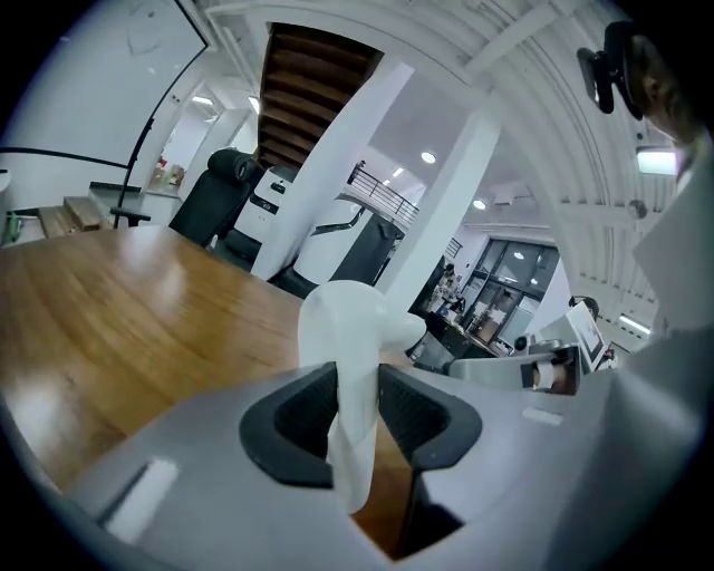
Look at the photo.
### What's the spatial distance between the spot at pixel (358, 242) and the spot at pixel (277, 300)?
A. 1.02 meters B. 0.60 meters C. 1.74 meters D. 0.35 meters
A. 1.02 meters

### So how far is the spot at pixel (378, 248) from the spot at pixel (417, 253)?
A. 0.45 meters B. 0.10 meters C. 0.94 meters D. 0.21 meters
A. 0.45 meters

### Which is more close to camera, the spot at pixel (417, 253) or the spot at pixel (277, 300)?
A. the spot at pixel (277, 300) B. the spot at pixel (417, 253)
A. the spot at pixel (277, 300)

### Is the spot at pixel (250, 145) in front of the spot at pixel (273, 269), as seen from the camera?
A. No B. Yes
A. No

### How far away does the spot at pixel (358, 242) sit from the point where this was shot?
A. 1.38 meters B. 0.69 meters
A. 1.38 meters

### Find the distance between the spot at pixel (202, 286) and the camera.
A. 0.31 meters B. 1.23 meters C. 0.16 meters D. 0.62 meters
A. 0.31 meters

